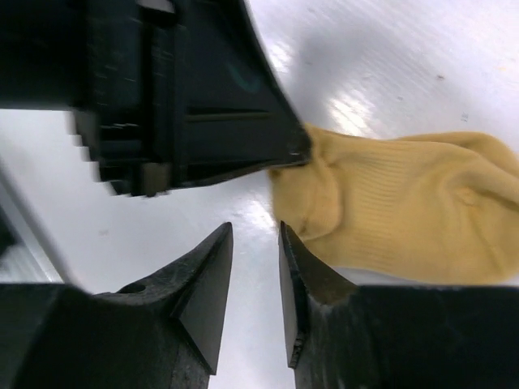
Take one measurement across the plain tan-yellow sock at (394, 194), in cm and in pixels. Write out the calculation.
Real span: about 7.2 cm
Edges: (392, 274), (397, 139)
Apparent span = sqrt((397 - 392)^2 + (274 - 139)^2) = 135 px
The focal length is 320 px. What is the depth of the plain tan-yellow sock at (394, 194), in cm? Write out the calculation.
Depth = focal length * real span / apparent span = 320 * 7.2 / 135 = 17.1 cm
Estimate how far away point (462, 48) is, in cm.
17.4
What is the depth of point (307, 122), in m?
0.20
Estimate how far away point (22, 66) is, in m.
0.07
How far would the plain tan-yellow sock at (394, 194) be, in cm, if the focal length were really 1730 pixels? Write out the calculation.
Depth = focal length * real span / apparent span = 1730 * 7.2 / 135 = 92.3 cm
